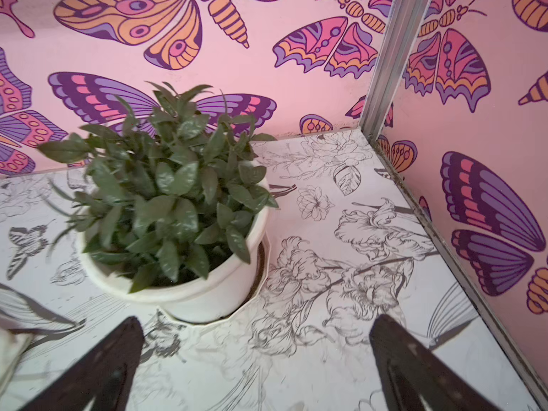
1. How far forward is the plant pot at x=191, y=296, measured from the fingertips along where the gripper points? Answer in centimeters.
about 5.7 centimetres
2. Need to know: does aligning with the plant pot at x=191, y=296 require a leftward move of the jaws? True or false?
true
